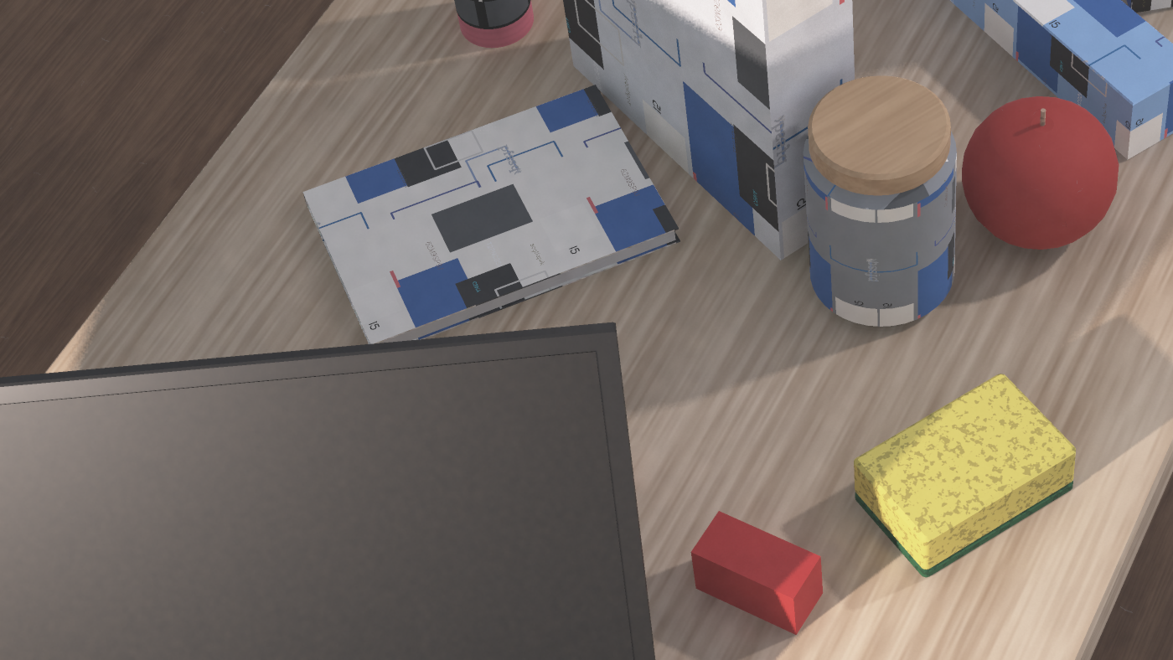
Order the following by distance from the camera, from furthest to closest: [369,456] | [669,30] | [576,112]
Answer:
[576,112] > [669,30] > [369,456]

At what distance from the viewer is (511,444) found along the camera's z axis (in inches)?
39.74

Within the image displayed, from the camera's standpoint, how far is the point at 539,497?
1021 millimetres

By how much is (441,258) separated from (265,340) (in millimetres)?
102

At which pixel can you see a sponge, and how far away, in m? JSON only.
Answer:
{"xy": [963, 474], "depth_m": 1.129}

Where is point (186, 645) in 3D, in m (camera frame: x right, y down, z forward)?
(-0.175, 0.138, 1.059)

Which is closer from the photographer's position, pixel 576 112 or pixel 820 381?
pixel 820 381

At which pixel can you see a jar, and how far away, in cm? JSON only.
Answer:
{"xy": [881, 200], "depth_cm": 115.1}

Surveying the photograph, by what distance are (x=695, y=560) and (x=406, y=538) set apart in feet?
0.52

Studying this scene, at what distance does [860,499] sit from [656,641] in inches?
4.77

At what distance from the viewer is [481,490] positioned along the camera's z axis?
1020 millimetres

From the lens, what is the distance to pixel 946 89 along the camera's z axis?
4.350ft

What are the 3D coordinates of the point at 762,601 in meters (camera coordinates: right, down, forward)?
(0.081, 0.126, 1.118)

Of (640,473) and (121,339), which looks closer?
(640,473)

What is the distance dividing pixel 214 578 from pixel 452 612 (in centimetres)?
10.3

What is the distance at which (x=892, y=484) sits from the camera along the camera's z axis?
1129 millimetres

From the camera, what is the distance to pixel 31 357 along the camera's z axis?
7.005 ft

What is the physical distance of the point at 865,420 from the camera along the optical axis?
1.19 meters

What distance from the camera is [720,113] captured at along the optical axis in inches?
48.30
